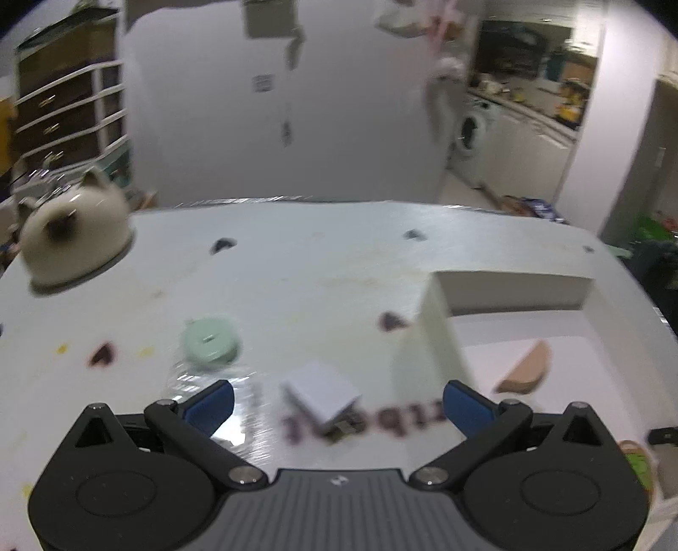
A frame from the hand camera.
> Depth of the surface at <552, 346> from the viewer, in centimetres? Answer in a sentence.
The z-distance from the camera to the surface at <552, 346> is 30.8 cm.
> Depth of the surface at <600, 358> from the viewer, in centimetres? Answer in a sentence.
The z-distance from the camera to the surface at <600, 358> is 29.9 cm.
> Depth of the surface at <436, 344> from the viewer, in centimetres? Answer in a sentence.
The z-distance from the camera to the surface at <436, 344> is 27.4 cm.
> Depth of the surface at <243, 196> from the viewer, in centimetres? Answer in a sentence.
The z-distance from the camera to the surface at <243, 196> is 104.2 cm.
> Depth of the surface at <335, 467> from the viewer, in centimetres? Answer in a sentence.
The z-distance from the camera to the surface at <335, 467> is 20.8 cm.
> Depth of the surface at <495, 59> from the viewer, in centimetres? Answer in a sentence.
The z-distance from the camera to the surface at <495, 59> is 223.8 cm.
